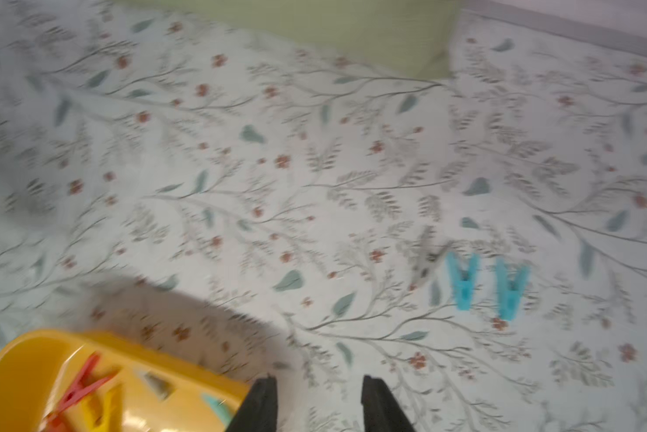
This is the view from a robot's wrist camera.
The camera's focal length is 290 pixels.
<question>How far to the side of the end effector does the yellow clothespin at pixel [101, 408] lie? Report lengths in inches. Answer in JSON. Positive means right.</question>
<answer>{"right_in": -9}</answer>
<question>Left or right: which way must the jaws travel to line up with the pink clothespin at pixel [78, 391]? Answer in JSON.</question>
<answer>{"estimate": "left"}</answer>
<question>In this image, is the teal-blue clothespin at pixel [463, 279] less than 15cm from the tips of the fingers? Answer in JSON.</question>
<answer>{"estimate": false}</answer>
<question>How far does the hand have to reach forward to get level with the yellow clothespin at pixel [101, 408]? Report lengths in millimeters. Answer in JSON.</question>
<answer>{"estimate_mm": 124}</answer>
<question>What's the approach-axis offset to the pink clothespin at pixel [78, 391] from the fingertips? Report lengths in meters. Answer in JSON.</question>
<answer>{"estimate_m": 0.13}</answer>
